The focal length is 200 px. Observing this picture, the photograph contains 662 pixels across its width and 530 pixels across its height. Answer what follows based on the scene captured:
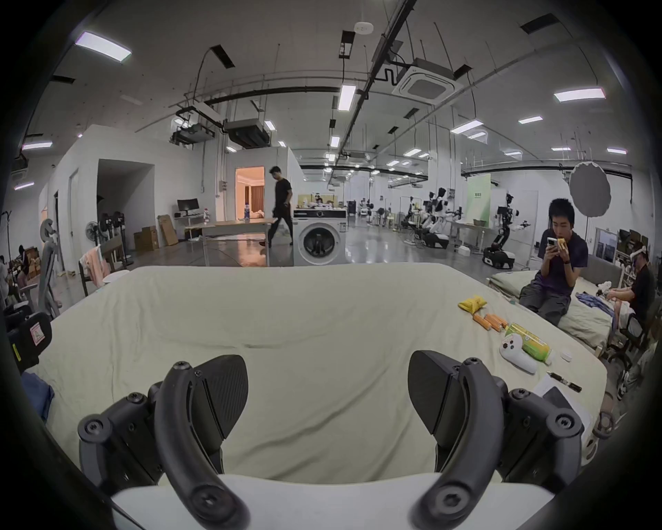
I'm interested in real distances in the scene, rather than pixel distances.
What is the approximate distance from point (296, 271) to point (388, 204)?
7.784 metres

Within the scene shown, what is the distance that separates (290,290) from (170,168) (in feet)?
20.606

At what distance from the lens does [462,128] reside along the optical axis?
11.999 feet

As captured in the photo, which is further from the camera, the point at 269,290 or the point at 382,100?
the point at 382,100

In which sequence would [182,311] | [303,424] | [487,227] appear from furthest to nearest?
[487,227] → [182,311] → [303,424]

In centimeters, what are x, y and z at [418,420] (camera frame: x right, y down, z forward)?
(14.7, 25.9, 24.0)

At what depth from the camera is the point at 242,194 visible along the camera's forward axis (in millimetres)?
6826

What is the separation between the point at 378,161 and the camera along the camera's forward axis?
7.799m

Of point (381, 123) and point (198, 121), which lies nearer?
point (198, 121)

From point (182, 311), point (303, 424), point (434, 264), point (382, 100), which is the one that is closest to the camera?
point (303, 424)

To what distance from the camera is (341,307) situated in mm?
603

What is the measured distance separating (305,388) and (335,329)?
0.198 m

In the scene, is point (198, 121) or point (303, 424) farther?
point (198, 121)

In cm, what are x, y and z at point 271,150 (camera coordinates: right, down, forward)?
(-209.2, -407.0, 596.4)

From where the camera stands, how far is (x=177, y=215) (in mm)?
4570

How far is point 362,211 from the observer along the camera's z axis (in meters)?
7.612

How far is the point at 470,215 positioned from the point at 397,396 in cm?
587.1

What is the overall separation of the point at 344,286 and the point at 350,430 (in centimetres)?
55.4

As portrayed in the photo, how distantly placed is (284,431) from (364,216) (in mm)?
7911

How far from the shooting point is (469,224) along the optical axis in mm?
3952

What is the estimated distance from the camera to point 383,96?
515.0 centimetres

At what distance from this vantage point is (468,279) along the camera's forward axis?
0.853 metres

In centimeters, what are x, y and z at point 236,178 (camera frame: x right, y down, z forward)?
(-340.7, -315.0, 610.9)
